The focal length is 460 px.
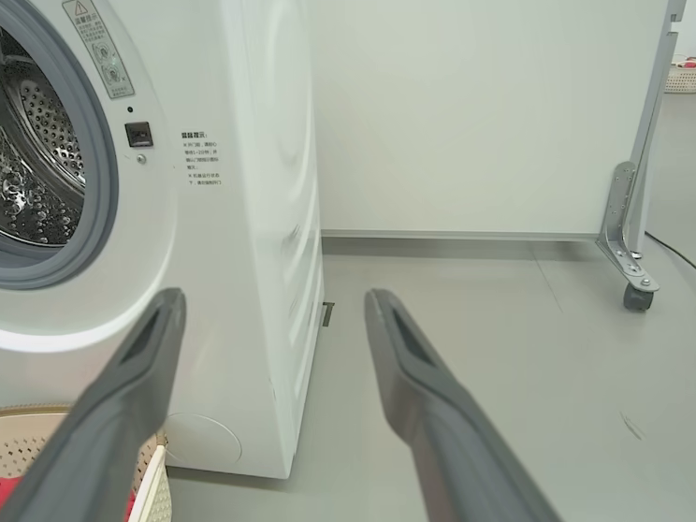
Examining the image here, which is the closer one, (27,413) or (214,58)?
(214,58)

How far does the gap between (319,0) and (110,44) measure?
609 millimetres

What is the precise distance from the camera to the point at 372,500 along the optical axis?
56.5 cm

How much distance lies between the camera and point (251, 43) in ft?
1.260

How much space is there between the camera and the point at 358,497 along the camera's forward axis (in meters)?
0.566

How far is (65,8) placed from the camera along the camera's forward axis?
0.322 metres

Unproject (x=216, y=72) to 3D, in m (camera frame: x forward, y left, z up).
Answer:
(0.331, 0.098, 0.139)

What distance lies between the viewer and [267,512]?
0.538 m

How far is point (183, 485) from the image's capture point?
55.8 cm

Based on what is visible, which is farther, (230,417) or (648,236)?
(648,236)

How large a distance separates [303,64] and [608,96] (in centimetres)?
57.1

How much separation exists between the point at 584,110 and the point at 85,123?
2.842 ft

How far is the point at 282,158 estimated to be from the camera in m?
0.519

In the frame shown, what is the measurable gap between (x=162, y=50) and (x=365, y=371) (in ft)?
1.918

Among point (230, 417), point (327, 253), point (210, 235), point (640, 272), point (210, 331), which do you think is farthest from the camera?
point (327, 253)

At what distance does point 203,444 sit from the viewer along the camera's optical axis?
523 mm

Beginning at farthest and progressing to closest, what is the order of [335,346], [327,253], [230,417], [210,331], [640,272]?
[327,253] → [640,272] → [335,346] → [230,417] → [210,331]

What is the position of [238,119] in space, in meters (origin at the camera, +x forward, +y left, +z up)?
(0.348, 0.086, 0.110)

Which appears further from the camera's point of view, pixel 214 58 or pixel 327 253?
pixel 327 253

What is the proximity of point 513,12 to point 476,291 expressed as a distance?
49.4 cm

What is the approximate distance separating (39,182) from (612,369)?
994 mm

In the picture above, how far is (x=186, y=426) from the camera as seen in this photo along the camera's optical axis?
50.6 cm

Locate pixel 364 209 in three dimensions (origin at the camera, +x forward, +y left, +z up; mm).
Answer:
(1039, -26, 116)
